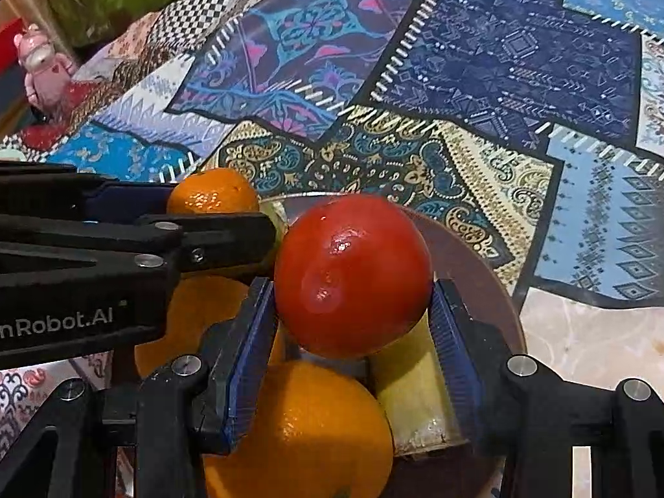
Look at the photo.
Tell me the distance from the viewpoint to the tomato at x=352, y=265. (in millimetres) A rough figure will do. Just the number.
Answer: 100
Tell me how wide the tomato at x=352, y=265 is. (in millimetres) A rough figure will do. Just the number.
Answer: 45
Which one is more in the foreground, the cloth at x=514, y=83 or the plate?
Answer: plate
